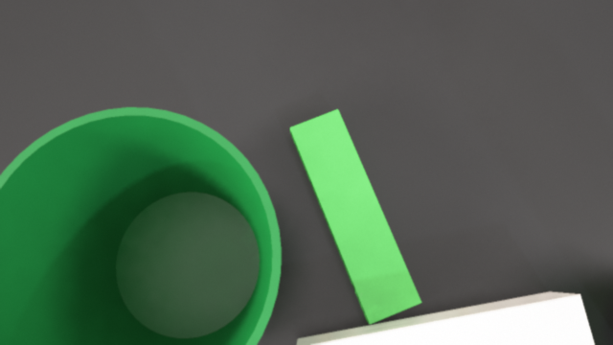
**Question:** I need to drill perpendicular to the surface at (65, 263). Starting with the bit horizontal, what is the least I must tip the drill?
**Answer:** ~9 deg.

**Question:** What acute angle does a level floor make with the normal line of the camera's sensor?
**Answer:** ~78 deg.

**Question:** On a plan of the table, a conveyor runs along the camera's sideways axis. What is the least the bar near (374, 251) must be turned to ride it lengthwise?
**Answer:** ~68 deg.

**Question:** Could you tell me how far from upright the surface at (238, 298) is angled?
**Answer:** ~90 deg.

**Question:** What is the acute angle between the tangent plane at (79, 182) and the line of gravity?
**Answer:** ~9 deg.

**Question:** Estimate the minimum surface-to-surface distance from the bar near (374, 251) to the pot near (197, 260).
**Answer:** ~1.4 inches.

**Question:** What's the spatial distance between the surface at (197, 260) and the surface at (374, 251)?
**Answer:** ~4.0 inches.

